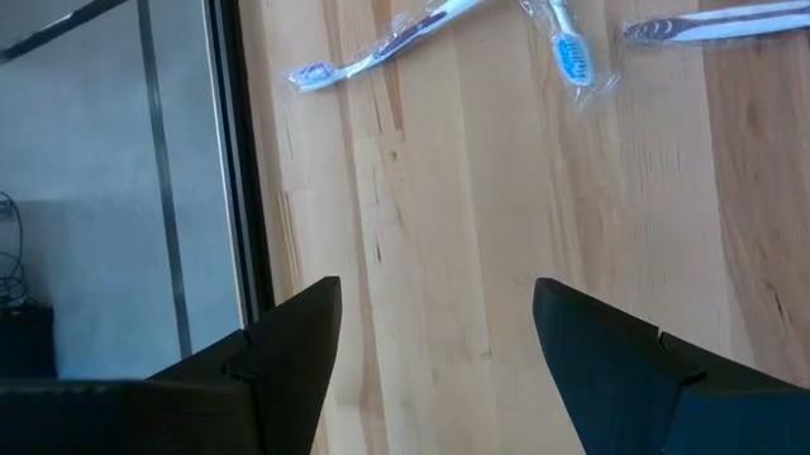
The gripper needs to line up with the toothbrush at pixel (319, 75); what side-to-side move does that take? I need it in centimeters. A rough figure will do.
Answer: 8 centimeters to the left
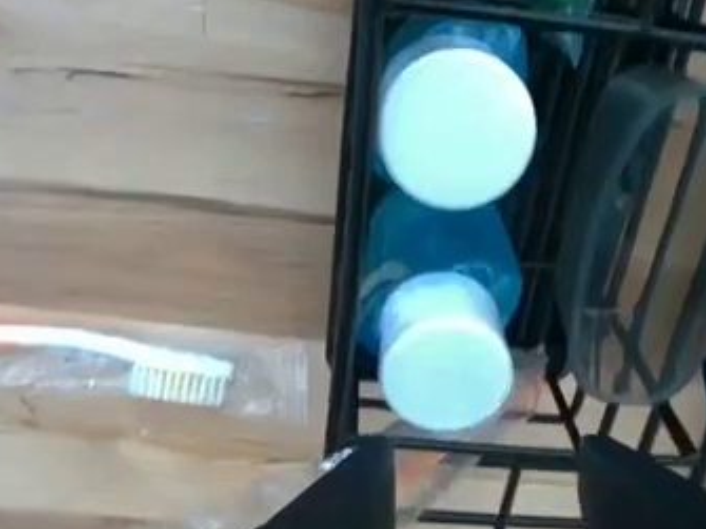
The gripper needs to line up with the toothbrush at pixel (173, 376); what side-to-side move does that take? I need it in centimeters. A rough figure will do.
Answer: 10 centimeters to the left
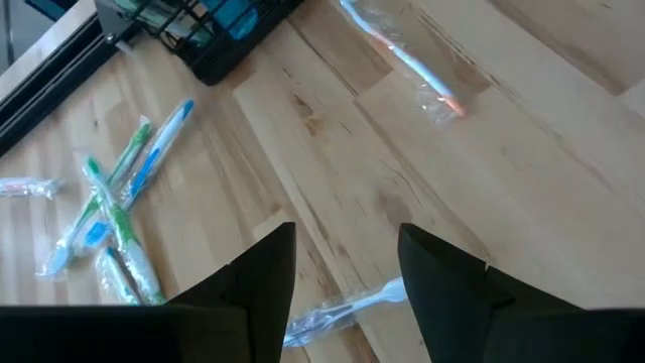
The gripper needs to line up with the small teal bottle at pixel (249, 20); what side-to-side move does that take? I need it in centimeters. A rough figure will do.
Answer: 9 centimeters to the left
